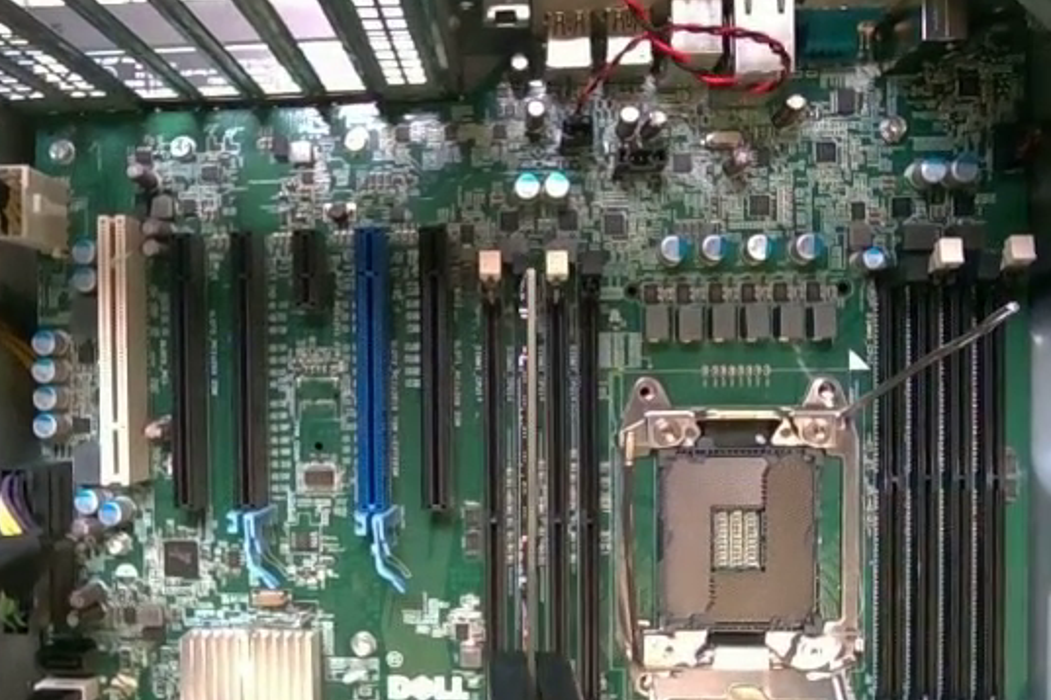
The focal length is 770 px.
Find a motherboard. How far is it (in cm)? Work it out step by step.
Location: (413, 393)
Opposite edges: (39, 436), (1026, 440)
Apparent span = √((1026 − 39)² + (440 − 436)²) = 987 px
Actual span ≈ 31.5 cm
Depth = focal length × actual span ÷ apparent span = 770 × 31.5 ÷ 987 = 24.6 cm
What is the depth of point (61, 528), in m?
0.251
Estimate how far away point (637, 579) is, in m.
0.247
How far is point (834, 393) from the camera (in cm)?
24.3
